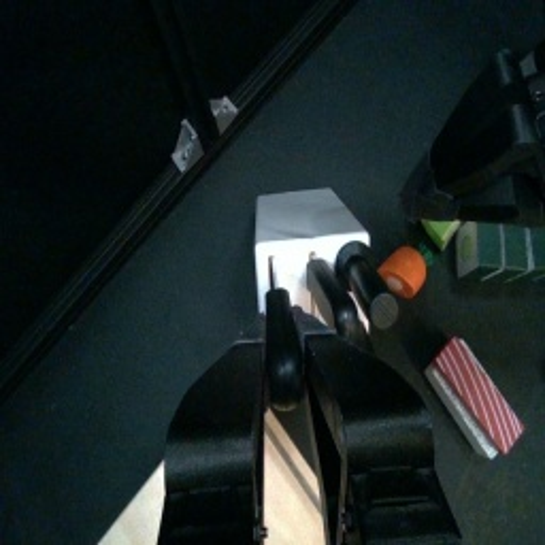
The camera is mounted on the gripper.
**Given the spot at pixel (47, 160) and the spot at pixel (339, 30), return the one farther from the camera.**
spot at pixel (339, 30)

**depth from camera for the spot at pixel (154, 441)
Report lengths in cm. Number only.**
32.2

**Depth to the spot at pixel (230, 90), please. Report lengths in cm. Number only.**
35.1

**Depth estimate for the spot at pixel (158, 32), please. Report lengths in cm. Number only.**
23.4

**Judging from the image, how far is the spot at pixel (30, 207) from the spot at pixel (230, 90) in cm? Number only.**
20.2

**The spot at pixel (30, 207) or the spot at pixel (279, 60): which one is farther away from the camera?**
spot at pixel (279, 60)

